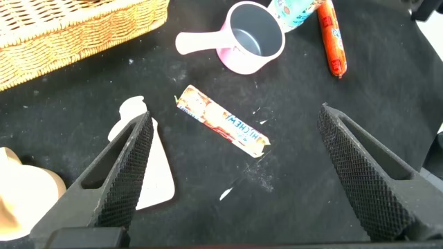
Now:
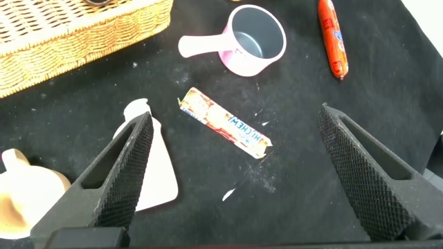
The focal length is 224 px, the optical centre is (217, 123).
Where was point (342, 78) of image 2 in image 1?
[340, 77]
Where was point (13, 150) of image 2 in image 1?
[4, 149]
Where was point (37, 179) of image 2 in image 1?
[29, 178]
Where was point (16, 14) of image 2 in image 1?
[7, 8]
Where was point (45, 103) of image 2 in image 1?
[37, 100]
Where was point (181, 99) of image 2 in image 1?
[178, 97]
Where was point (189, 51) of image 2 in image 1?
[186, 48]
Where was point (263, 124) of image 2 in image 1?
[261, 123]
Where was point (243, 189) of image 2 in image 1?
[241, 189]
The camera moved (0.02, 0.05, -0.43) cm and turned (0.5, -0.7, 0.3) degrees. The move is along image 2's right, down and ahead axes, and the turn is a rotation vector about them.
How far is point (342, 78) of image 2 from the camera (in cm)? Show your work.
In image 1: (340, 77)
Lens distortion: small
Without the rotation = (340, 77) rotated by (-0.5, 0.7, -0.3) degrees = (343, 78)
Disparity in x = 343 - 342 = 1 px, too small to triangulate
Depth: about 40.5 cm
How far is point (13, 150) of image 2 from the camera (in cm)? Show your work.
In image 1: (4, 149)
Lens distortion: small
Without the rotation = (4, 149) rotated by (-0.5, 0.7, -0.3) degrees = (9, 152)
Disparity in x = 9 - 13 = -4 px, too small to triangulate
Depth: about 19.1 cm
